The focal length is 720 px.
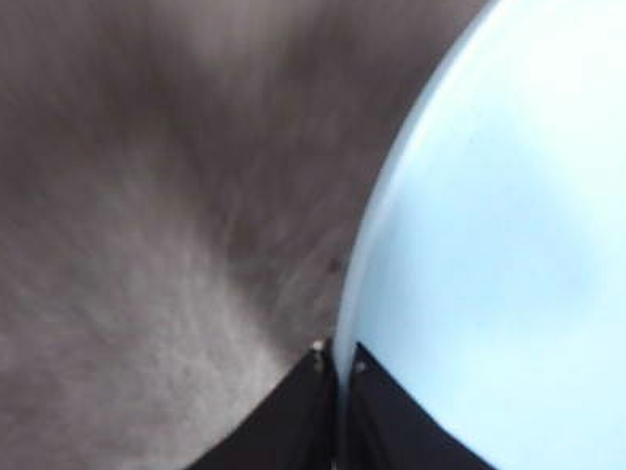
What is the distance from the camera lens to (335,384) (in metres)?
0.12

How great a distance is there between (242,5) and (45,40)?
0.06m

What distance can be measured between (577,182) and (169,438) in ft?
0.44

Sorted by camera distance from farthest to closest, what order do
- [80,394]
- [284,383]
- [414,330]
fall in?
1. [80,394]
2. [414,330]
3. [284,383]

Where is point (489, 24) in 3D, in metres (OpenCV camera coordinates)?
(0.033, -0.039, 0.132)

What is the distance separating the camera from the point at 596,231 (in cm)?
17.4

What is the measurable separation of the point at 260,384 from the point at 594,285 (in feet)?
0.32

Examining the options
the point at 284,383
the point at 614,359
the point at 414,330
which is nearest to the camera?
the point at 284,383

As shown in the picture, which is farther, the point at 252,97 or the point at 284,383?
the point at 252,97

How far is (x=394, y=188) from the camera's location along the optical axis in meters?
0.12

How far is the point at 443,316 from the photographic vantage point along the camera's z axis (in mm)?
158

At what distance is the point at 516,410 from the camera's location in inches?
6.78

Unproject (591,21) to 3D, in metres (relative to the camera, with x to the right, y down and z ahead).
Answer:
(0.062, -0.047, 0.158)

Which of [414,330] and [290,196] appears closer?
[414,330]

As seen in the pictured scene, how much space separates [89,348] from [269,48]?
0.10 m

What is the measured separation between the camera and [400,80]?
0.739ft

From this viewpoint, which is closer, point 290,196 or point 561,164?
point 561,164

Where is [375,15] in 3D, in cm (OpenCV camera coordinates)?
(2.0, -7.0, 22.7)

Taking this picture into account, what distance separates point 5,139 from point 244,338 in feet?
0.30

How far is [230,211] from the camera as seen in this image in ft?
0.71

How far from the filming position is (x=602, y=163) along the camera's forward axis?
170mm

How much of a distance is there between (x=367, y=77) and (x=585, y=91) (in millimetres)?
78

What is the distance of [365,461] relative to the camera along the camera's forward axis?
0.10 meters
